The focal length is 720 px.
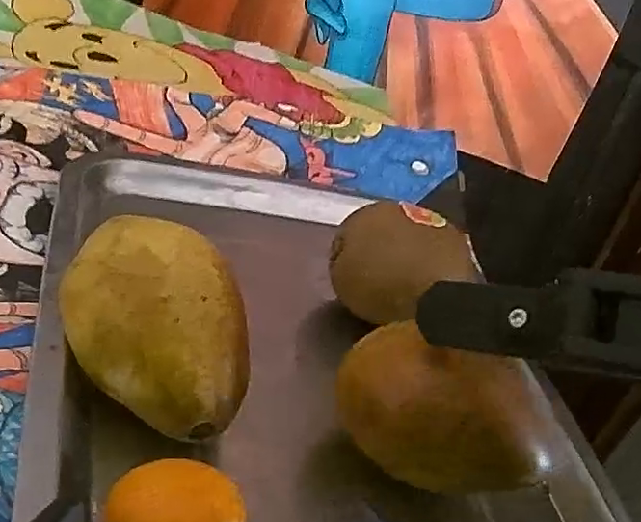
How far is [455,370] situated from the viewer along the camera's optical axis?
0.661ft

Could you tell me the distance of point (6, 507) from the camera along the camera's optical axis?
0.160m

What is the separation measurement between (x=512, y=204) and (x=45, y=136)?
76.3cm

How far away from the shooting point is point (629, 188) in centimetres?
99.3

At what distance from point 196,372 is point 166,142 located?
22.1 centimetres

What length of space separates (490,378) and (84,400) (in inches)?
4.74

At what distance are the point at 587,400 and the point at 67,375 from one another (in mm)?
907

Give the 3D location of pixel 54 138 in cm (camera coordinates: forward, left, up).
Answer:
(36.4, 14.1, 6.8)

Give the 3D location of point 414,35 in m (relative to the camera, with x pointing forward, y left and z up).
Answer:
(0.861, -0.122, 0.282)

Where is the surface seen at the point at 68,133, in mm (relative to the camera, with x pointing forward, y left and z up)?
(369, 135, 72)

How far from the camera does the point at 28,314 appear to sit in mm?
236

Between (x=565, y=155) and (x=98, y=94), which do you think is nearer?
(x=98, y=94)

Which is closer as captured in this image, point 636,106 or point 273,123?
point 273,123

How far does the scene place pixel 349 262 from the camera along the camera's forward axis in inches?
11.42

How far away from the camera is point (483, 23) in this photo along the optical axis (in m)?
0.860

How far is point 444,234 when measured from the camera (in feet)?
0.971

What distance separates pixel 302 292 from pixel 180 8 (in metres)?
0.613

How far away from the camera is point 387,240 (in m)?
0.288

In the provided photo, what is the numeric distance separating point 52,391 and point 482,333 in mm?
120

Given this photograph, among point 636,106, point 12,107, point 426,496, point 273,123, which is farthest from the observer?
point 636,106

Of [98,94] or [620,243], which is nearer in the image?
[98,94]

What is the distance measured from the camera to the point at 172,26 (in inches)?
24.06

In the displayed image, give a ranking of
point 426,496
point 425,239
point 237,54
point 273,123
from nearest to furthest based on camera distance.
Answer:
point 426,496, point 425,239, point 273,123, point 237,54
